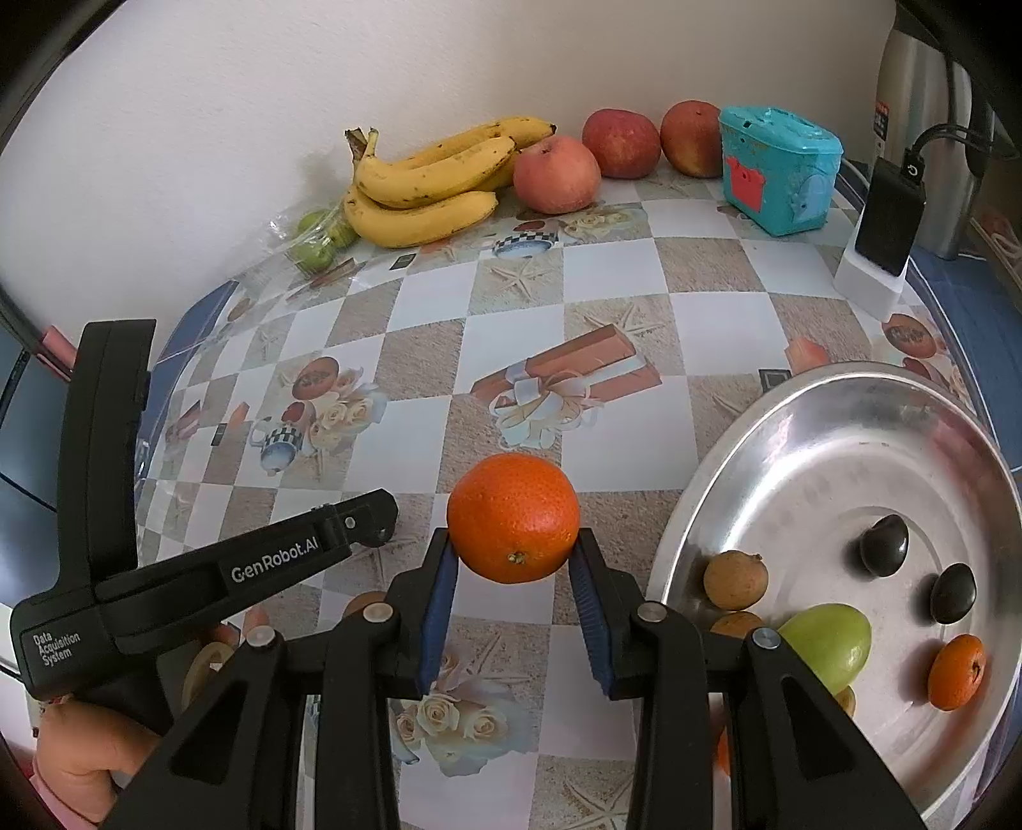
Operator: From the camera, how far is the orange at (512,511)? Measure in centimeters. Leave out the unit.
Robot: 10
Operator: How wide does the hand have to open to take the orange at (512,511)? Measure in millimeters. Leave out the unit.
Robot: 37
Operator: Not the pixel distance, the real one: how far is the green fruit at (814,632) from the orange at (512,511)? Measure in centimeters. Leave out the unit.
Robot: 11
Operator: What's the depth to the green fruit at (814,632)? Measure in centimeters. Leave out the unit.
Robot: 9
